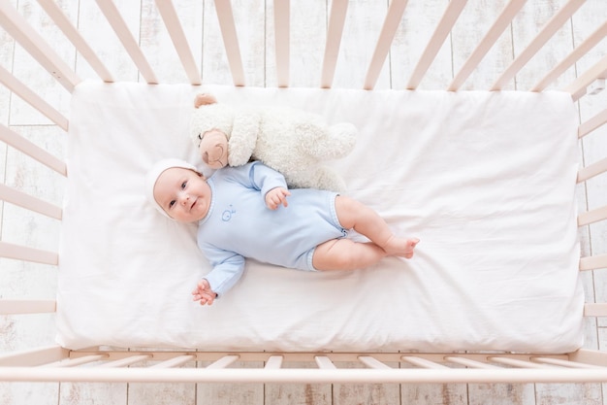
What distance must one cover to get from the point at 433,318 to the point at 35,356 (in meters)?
0.91

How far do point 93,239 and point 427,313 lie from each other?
843 millimetres

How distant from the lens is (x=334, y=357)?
131cm

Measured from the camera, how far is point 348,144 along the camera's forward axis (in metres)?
1.18

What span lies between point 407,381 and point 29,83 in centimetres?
146

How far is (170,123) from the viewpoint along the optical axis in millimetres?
1312

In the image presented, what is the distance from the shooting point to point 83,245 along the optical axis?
1280 millimetres

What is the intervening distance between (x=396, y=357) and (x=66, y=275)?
844mm

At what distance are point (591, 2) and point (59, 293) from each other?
177 centimetres

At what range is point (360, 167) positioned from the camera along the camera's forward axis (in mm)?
1317

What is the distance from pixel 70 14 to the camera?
5.31 ft

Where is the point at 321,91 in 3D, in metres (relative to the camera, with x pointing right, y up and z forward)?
(0.05, 0.28, 1.32)

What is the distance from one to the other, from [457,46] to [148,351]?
1.27 metres

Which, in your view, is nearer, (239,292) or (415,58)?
(239,292)

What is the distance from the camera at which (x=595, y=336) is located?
1531 mm

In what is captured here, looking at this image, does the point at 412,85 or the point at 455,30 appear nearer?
the point at 412,85

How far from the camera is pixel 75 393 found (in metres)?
1.52

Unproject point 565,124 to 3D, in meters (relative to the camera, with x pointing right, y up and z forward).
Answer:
(0.67, 0.20, 1.32)

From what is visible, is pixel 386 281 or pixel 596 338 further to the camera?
pixel 596 338

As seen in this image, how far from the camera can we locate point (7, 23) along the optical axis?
986 millimetres

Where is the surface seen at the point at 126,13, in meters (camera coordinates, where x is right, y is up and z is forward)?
(-0.56, 0.60, 1.63)
